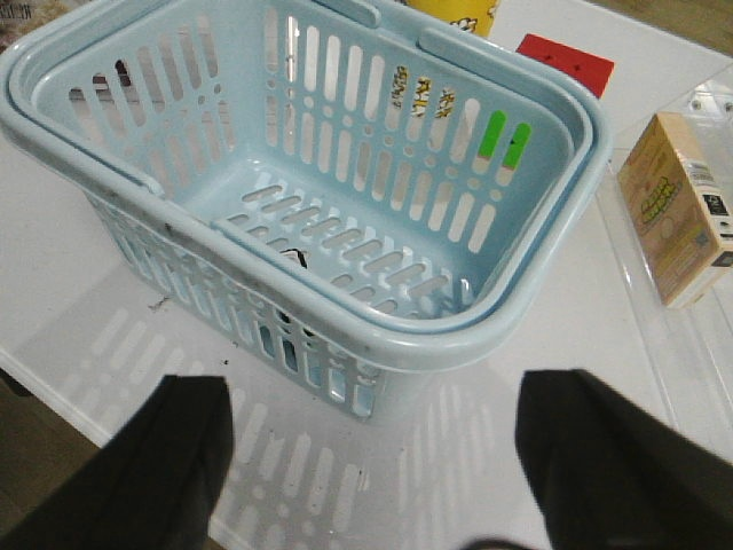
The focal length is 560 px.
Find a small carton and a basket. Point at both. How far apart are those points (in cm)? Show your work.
Small carton: at (680, 212), depth ≈ 46.2 cm
Basket: at (349, 180), depth ≈ 49.2 cm
Gap in the image plane ≈ 27.2 cm
Depth gap = 49.2 - 46.2 = 3.0 cm
Distance = sqrt(gap in the image plane^2 + depth gap^2) = sqrt(27.2^2 + 3.0^2) = 27.4 cm
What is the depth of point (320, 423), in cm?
40.1
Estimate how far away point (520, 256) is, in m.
0.27
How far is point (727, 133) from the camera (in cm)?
49.7
